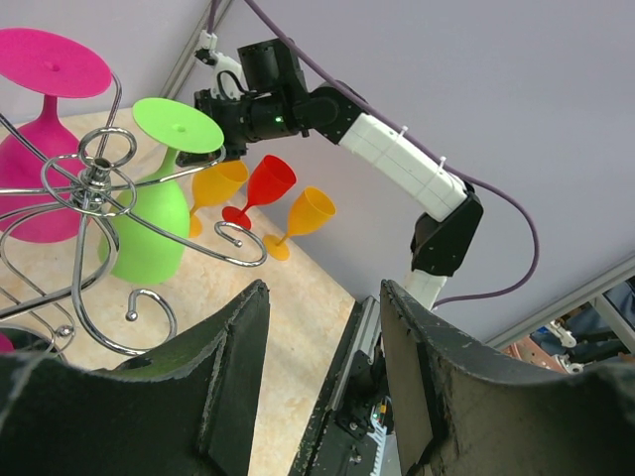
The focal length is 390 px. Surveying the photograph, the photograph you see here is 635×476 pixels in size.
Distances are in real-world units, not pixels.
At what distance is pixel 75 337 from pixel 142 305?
0.104m

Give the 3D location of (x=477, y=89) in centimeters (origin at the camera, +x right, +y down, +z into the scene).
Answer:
(30.7, -29.5, 76.2)

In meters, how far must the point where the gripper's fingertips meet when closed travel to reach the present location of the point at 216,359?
0.074

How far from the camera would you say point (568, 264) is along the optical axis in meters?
0.852

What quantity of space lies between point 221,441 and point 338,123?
44.3 centimetres

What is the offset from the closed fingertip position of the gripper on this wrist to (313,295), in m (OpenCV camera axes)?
(-0.023, 0.110, 0.738)

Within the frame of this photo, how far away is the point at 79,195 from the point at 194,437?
0.236 metres

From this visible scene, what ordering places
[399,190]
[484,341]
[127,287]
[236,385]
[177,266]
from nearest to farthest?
[236,385]
[177,266]
[127,287]
[399,190]
[484,341]

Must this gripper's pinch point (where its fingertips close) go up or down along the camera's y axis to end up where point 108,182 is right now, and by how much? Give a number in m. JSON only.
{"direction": "up", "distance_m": 0.056}

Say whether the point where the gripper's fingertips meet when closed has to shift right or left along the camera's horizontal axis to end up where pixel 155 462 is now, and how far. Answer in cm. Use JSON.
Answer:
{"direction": "left", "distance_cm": 2.6}

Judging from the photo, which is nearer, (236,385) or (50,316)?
(236,385)

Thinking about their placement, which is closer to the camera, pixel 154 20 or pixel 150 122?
pixel 150 122

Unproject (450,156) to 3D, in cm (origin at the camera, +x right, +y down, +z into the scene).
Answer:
(27.5, -17.6, 82.8)

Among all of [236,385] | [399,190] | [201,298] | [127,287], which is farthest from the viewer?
[399,190]

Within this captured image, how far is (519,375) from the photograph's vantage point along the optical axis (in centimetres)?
6.2

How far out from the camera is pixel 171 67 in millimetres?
917

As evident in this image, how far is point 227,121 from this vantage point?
52.4 cm

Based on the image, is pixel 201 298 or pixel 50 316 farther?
pixel 201 298

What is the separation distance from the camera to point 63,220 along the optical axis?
1.173ft

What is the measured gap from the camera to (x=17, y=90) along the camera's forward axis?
24.20 inches

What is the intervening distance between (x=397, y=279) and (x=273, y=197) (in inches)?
15.74

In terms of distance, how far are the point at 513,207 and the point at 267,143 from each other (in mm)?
585

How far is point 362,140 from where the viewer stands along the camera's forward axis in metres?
0.491

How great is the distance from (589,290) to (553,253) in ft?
0.369

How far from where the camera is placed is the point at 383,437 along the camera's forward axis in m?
0.738

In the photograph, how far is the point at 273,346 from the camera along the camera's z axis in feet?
2.328

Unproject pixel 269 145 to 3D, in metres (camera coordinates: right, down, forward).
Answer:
(-0.130, -0.228, 0.946)
